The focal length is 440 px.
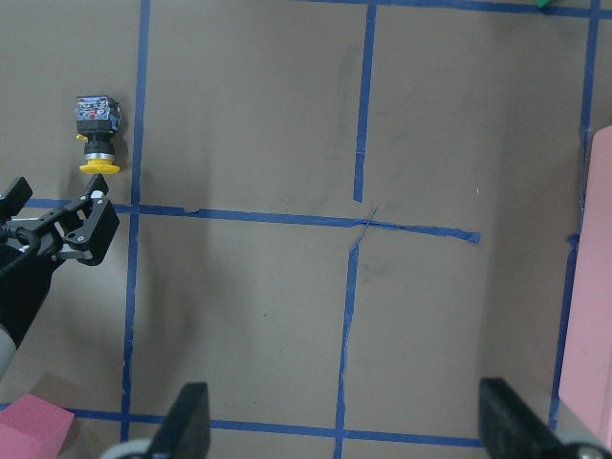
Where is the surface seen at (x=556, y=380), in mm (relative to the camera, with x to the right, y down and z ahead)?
(275, 165, 490)

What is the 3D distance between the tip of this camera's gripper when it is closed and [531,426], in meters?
0.065

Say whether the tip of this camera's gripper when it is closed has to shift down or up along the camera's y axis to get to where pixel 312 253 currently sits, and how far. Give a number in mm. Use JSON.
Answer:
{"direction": "up", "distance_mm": 33}

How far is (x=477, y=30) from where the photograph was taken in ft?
1.529

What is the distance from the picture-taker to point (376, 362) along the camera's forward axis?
0.493 meters

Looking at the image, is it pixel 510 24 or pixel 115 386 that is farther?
pixel 115 386

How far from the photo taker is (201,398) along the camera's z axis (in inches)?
5.35

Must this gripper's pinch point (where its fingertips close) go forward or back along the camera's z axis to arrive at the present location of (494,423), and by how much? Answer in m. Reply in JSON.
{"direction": "back", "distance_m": 0.027}

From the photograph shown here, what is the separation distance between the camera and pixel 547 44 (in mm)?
466

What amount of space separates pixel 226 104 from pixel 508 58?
0.303 meters

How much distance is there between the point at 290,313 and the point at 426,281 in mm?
154

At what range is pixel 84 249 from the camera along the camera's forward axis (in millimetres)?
377

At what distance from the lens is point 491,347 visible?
48.9cm

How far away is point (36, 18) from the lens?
475 mm

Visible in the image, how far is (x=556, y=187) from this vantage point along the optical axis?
1.561 ft

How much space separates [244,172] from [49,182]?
0.216 metres

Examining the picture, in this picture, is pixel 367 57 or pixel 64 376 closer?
pixel 367 57

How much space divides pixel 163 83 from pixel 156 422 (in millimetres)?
376

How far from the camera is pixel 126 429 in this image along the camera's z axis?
50.3 cm

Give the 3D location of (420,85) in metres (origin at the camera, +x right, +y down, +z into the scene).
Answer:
(0.120, -0.155, 0.471)

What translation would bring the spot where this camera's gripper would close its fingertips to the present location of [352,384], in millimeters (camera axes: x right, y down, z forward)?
(38, 114, 334)

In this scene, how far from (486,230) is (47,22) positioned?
1.719ft

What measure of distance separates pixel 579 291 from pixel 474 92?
238mm

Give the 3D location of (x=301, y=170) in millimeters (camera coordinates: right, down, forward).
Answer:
(-6, -65, 480)
